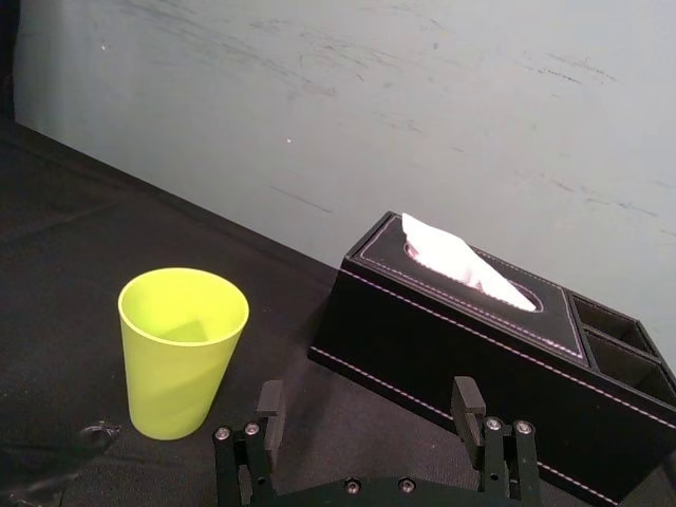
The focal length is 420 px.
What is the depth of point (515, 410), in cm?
27.9
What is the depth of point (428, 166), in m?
0.635
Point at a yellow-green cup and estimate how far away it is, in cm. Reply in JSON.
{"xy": [184, 316], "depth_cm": 24.5}
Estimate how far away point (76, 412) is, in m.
0.230
